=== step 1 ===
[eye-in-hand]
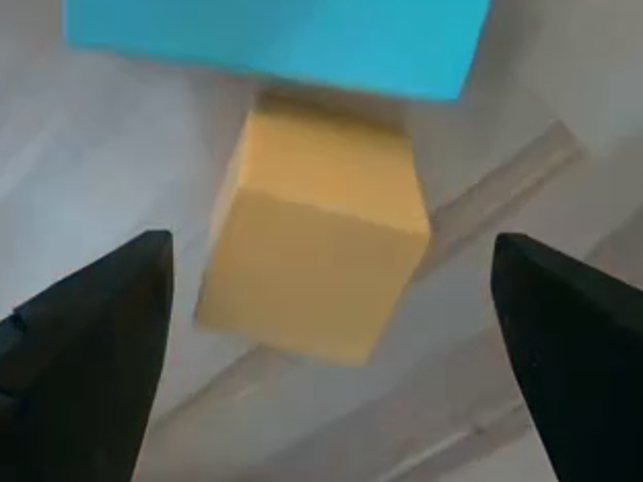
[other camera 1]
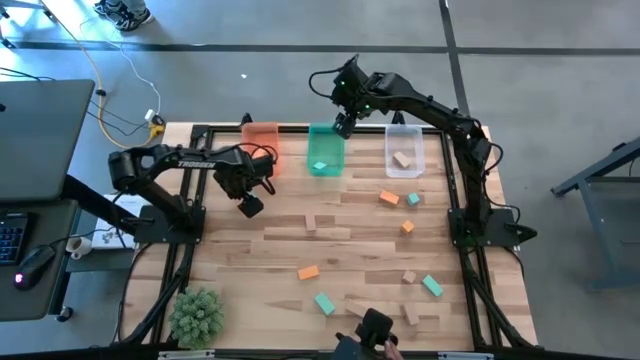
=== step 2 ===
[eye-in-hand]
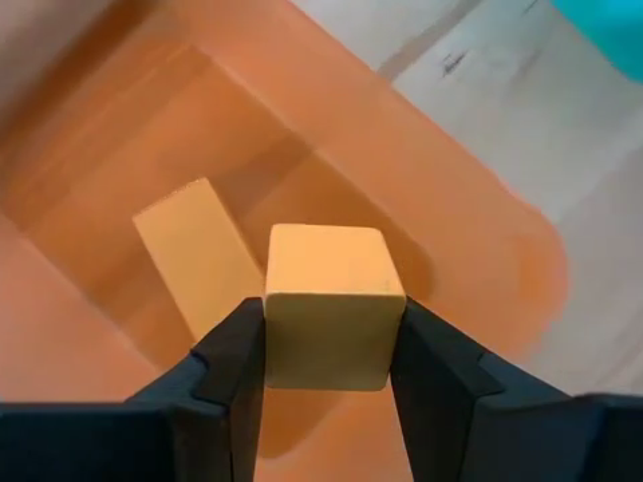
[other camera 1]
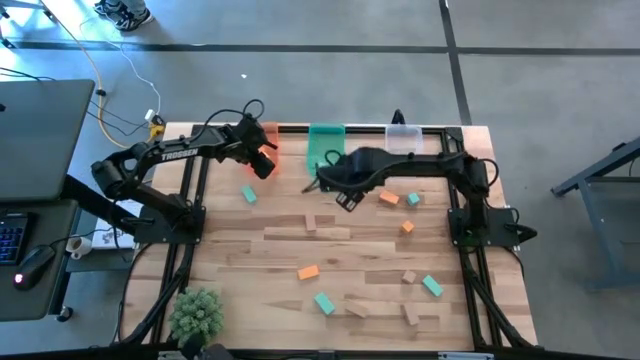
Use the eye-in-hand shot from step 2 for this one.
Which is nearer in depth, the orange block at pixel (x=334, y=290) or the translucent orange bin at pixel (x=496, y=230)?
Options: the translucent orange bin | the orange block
the orange block
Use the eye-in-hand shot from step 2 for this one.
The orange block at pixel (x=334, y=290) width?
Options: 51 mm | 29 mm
29 mm
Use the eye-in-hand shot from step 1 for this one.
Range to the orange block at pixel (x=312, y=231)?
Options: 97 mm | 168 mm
97 mm
